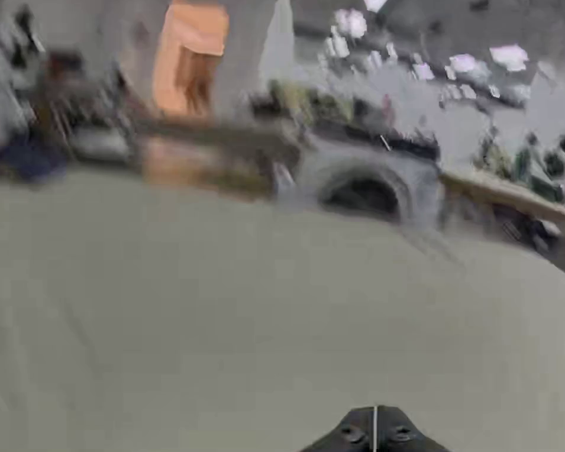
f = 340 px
Prompt: How much distance separates the camera from pixel (446, 207)?
Response: ~145 centimetres

Prompt: camera to pixel (505, 0) distance pls
Response: ~604 centimetres

Prompt: Guess how far pixel (265, 118) is from the lens.
Response: ~268 centimetres

Prompt: What's the spatial distance between pixel (183, 447) and pixel (446, 207)?
Response: ~151 centimetres

Prompt: Give the depth of pixel (293, 339) relative to the camera.
Response: ~42 centimetres

Prompt: Which one is closer to the lens, pixel (183, 447) or pixel (156, 73), in this image?
Response: pixel (183, 447)

Prompt: Tell me how far into the scene pixel (553, 74) sits, measured from the camera.
Response: ~462 centimetres

